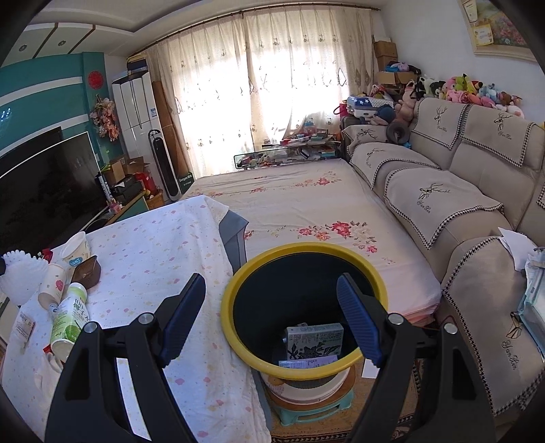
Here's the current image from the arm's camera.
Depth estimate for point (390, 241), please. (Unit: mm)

975 mm

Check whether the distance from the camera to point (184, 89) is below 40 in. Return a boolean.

False

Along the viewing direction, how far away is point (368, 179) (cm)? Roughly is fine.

144 cm

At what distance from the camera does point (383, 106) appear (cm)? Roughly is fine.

163 cm

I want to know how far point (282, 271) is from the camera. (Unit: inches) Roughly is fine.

14 in

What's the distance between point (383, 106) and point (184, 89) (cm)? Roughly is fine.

240 cm

